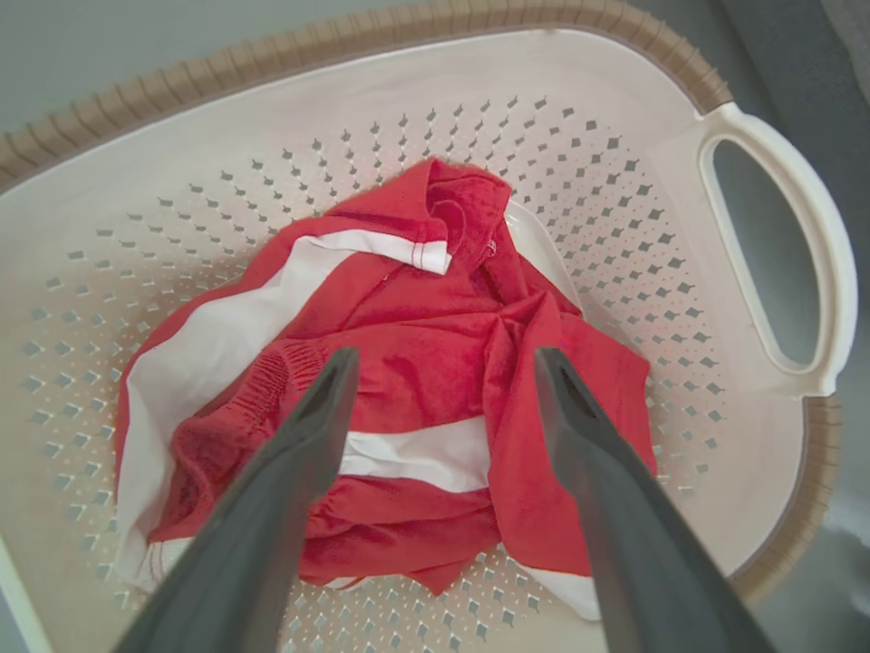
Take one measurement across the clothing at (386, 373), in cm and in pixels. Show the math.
Real size ≈ 20.1 cm
Edge pixels: (384, 573), (388, 183)
Size in the image = √((388 - 384)² + (573 - 183)²) = 390 px
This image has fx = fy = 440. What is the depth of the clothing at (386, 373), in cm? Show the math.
Depth = focal length · real size / size in the image = 440 · 20.1 / 390 = 22.7 cm
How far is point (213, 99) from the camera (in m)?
0.15
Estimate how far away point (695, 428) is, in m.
0.19
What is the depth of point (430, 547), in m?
0.23
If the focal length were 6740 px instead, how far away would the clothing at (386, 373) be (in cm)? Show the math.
Depth = focal length · real size / size in the image = 6740 · 20.1 / 390 = 347.4 cm
